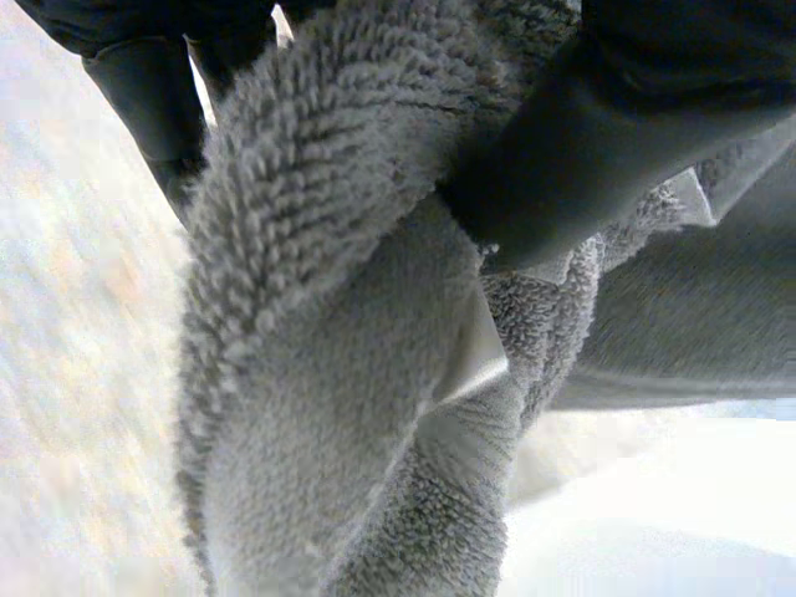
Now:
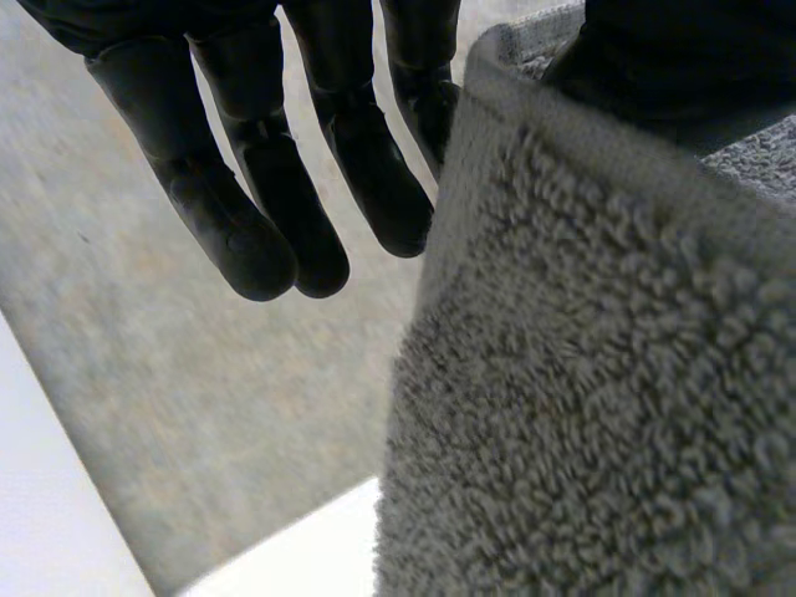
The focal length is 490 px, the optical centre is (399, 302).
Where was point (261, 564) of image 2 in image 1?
out of view
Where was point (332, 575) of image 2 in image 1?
out of view
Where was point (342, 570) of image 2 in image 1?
out of view
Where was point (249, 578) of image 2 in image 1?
out of view
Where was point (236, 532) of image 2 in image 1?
out of view
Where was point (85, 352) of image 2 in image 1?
out of view
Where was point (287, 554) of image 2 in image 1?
out of view
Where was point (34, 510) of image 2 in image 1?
out of view
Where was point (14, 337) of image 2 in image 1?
out of view
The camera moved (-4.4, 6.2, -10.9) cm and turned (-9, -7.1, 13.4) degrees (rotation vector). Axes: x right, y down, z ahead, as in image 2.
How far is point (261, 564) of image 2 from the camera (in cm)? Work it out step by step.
In image 1: out of view, so can't triangulate
Estimated depth ≈ 58.8 cm
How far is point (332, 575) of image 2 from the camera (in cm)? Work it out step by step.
In image 1: out of view, so can't triangulate
Estimated depth ≈ 49.0 cm
